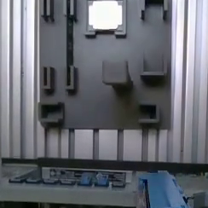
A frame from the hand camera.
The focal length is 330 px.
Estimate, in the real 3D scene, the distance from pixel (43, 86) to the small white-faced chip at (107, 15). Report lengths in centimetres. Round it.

About 14 cm.

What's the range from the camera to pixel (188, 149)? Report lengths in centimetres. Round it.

About 52 cm.

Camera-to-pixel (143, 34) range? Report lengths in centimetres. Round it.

About 53 cm.

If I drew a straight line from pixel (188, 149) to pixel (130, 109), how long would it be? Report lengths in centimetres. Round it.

About 11 cm.

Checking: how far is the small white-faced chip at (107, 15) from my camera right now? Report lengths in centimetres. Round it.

About 53 cm.

